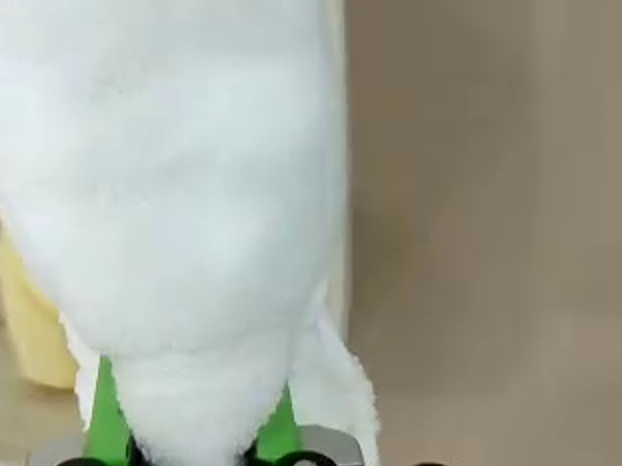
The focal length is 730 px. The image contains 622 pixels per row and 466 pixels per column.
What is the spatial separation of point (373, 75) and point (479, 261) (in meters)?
0.104

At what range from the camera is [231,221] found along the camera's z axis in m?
0.120

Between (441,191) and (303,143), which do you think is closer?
(303,143)

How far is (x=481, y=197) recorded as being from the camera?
0.345 meters

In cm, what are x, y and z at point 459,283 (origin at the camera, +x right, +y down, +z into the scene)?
(7.4, 2.5, 35.6)

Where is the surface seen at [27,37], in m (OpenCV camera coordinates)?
(-0.042, -0.029, 0.100)

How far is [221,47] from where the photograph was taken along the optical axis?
0.109 meters

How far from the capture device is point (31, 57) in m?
0.101

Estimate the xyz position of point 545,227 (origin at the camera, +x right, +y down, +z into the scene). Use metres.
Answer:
(0.114, -0.002, 0.340)

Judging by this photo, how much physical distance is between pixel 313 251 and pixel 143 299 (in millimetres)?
33

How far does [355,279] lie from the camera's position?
0.368 metres

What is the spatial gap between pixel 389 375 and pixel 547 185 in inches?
4.94

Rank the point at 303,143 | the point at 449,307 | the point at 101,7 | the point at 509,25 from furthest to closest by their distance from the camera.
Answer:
the point at 449,307, the point at 509,25, the point at 303,143, the point at 101,7

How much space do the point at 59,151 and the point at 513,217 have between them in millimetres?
271

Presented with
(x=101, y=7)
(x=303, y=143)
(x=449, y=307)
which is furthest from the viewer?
(x=449, y=307)

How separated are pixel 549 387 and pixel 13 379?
27.5 cm

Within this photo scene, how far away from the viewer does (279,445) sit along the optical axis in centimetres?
13.1

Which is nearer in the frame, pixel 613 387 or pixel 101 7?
pixel 101 7

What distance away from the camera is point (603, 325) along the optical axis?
13.44 inches

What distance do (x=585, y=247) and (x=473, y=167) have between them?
68 mm

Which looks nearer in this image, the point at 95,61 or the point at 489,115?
the point at 95,61

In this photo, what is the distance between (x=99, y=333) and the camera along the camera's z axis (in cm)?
12.3

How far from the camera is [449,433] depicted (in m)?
0.372
